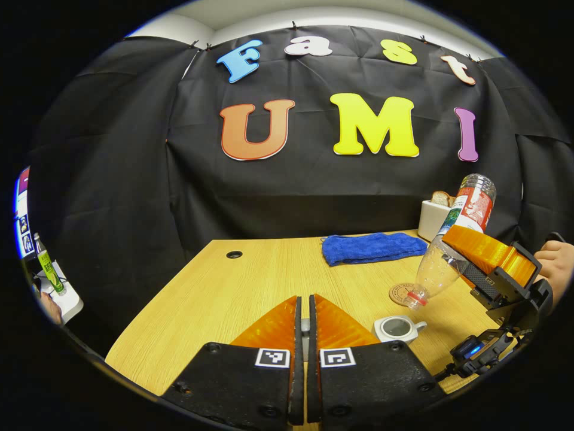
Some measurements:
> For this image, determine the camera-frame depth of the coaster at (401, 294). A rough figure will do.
I'd estimate 32 cm.
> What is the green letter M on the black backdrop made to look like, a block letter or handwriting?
The M is yellow, a block letter.
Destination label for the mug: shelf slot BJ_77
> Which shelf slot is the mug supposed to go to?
The mug should go to shelf slot BJ_77.
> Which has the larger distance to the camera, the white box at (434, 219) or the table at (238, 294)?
The white box is the farther one.
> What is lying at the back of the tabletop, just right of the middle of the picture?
It is a blue cloth.
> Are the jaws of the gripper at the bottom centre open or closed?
Closed
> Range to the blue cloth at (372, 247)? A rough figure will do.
I'd estimate 53 cm.
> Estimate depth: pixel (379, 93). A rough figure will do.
54 cm or so.
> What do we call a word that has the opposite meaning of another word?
It is called an antonym.
